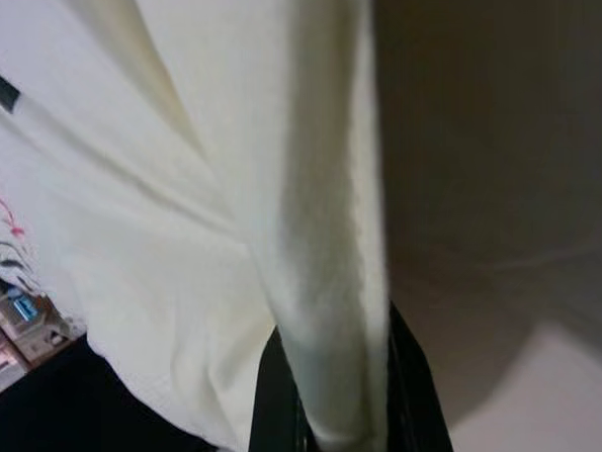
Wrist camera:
Estimate depth: pixel (x=261, y=419). Answer in a sentence.
I'd estimate 0.065m.
For this image, determine the depth of pixel (x=319, y=444). Tell me briefly.
0.066m from the camera.
What distance separates pixel (x=429, y=433) from pixel (x=428, y=137)? Tell me briefly.
Close to 0.044m.
Pixel (x=429, y=433) closer than 0.08m to the lens? Reply YES or NO.
YES.
From this vantage point, how far off is pixel (x=428, y=137)? Tell me briefly.
About 0.049m.
Camera-to-pixel (x=434, y=412) range? Answer in a sentence.
I'd estimate 0.064m.
How far away does pixel (x=334, y=18) sit from the point where this was shot? Answer in a sentence.
The depth is 0.065m.
Find the distance between pixel (x=319, y=444) and pixel (x=261, y=419). Tell me briefly.
Estimated: 0.010m.
